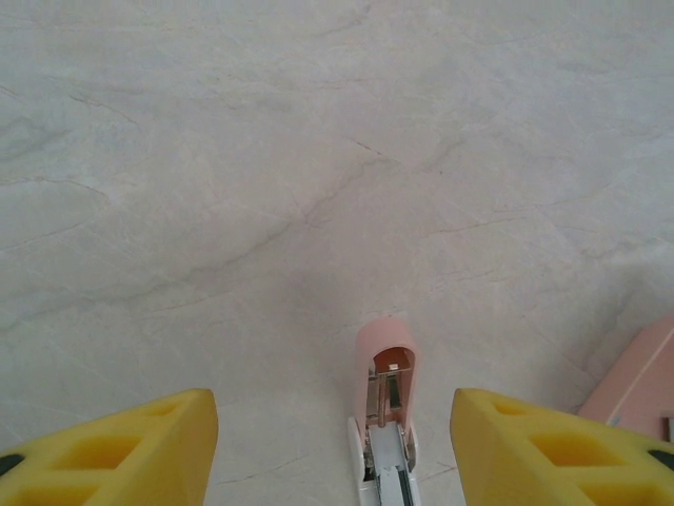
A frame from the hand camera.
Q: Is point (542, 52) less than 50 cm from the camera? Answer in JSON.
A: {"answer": true}
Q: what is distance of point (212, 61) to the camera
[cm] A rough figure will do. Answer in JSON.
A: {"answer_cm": 29}
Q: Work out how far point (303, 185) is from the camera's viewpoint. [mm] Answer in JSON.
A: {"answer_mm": 257}
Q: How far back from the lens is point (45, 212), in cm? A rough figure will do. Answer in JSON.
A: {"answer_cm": 24}
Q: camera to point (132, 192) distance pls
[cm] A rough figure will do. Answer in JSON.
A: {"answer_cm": 25}
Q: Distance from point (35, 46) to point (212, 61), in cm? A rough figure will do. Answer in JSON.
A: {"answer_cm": 12}
